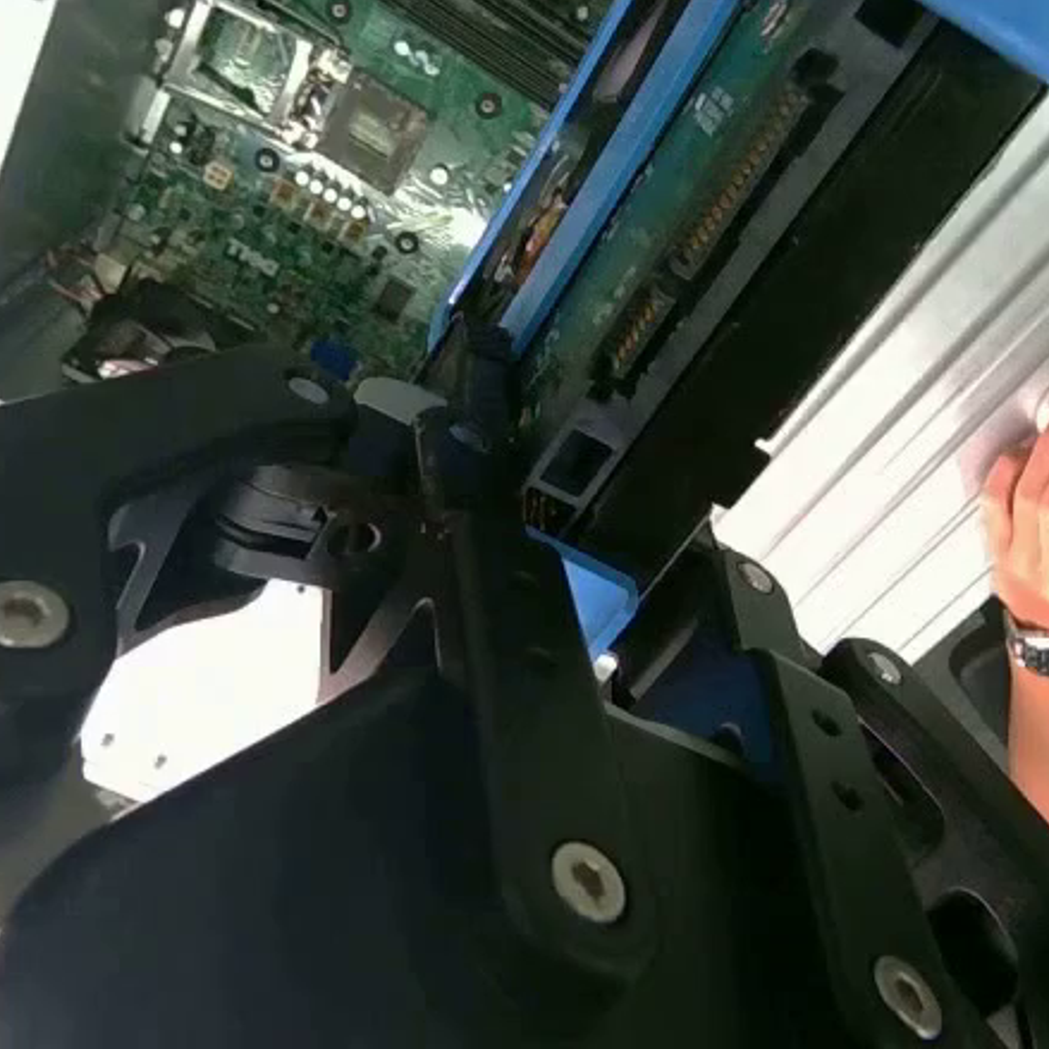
The processor chip near (x=376, y=130) appears at a camera distance of 43.0 centimetres.
From the image, the width of the processor chip near (x=376, y=130) is estimated at 4.1 centimetres.
